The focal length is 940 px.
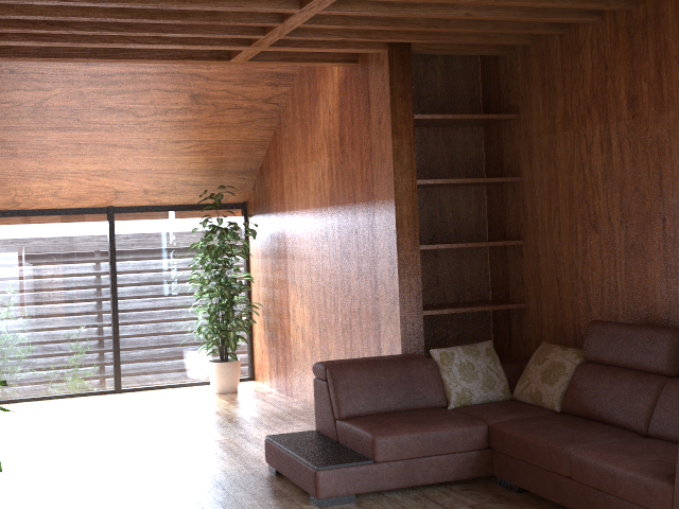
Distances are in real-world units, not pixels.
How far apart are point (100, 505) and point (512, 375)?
234 cm

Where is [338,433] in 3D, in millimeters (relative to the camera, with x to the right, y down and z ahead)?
(-5, 908, 4825)

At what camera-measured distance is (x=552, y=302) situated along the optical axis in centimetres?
549

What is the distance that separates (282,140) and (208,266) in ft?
3.95

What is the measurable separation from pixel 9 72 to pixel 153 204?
203 cm

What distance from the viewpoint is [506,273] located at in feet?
19.4

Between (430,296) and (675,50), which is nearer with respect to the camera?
(675,50)

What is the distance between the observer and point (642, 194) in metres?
4.74

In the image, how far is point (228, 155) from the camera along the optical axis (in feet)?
24.6

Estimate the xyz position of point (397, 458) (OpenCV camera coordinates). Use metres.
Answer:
(0.27, 0.96, 4.47)

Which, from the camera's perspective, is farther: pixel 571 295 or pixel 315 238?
pixel 315 238

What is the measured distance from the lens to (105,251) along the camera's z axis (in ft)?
25.4

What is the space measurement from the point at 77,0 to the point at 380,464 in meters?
2.50

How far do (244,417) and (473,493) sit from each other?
95.1 inches

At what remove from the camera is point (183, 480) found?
16.0ft

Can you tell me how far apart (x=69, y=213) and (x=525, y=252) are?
3.85 metres

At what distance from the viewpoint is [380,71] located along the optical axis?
5486 millimetres

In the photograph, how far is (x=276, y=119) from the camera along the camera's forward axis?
723 cm

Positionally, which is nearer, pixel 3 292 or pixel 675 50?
pixel 675 50

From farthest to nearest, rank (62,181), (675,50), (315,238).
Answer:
1. (62,181)
2. (315,238)
3. (675,50)

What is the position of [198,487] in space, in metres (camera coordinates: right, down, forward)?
(-0.71, 1.18, 4.75)

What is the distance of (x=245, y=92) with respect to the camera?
6.86 m

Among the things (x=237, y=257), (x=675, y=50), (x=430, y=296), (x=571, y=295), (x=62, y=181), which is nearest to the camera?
(x=675, y=50)
